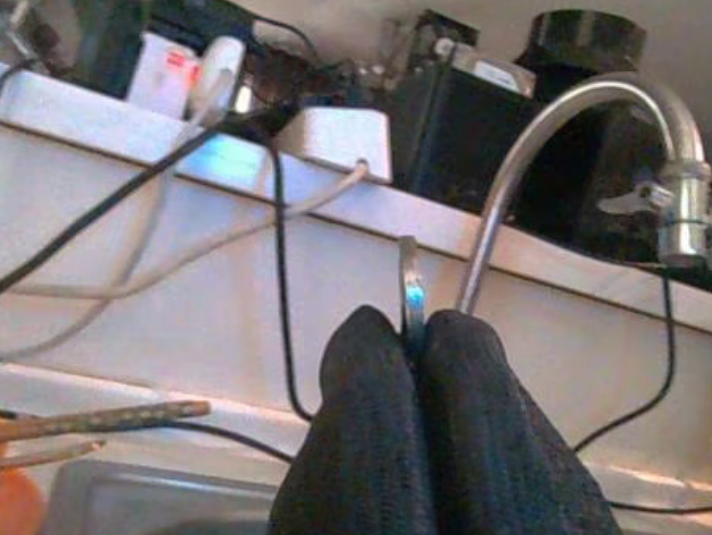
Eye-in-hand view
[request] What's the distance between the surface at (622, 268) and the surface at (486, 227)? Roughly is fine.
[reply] 17 cm.
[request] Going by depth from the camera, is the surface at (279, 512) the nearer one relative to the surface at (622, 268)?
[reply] Yes.
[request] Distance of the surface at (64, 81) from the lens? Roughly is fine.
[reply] 43 cm.
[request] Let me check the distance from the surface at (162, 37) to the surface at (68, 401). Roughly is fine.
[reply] 28 cm.
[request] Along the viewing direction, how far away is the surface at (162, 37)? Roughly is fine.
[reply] 50 cm.
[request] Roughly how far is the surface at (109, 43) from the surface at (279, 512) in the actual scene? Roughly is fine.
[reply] 50 cm.
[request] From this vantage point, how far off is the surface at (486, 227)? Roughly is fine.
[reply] 49 cm.
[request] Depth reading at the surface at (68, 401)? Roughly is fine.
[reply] 45 cm.
